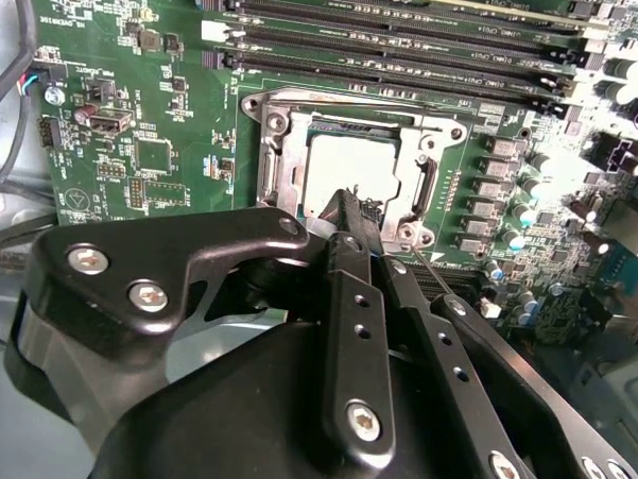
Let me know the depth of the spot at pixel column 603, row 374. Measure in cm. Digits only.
21
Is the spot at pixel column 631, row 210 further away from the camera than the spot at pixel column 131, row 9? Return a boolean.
True
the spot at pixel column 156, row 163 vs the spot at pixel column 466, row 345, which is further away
spot at pixel column 156, row 163
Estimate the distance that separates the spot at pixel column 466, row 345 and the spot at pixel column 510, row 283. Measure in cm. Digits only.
15
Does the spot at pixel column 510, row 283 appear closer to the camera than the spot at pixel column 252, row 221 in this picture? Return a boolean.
False
